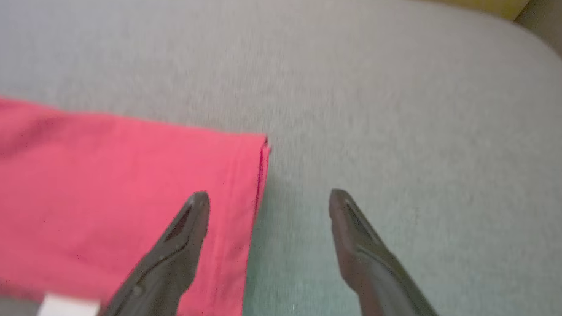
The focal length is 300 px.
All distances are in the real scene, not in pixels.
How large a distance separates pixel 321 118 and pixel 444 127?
9.3 centimetres

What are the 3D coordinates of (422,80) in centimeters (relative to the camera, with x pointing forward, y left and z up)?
(25.7, -11.6, 6.4)

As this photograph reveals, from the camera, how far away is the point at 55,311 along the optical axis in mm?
120

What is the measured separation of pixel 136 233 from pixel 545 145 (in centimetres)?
29.2

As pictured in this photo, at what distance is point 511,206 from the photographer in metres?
0.203

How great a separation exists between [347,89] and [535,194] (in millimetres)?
148

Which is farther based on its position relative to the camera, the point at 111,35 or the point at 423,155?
the point at 111,35

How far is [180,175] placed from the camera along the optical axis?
0.161 m

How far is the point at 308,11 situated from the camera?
29.2cm

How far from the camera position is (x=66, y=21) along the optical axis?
0.834 feet

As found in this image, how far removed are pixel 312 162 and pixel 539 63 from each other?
26.9 cm

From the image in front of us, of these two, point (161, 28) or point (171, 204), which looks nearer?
point (171, 204)

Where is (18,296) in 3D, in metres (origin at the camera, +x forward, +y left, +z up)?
(0.144, 0.138, -0.072)

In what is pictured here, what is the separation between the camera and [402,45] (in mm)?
281

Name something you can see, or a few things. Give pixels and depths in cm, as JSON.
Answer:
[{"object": "garment", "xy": [55, 188], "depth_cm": 15.5}]

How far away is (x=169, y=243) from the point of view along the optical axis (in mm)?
82

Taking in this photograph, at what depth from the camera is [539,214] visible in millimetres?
203

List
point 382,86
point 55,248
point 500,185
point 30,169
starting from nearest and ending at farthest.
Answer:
1. point 55,248
2. point 30,169
3. point 500,185
4. point 382,86
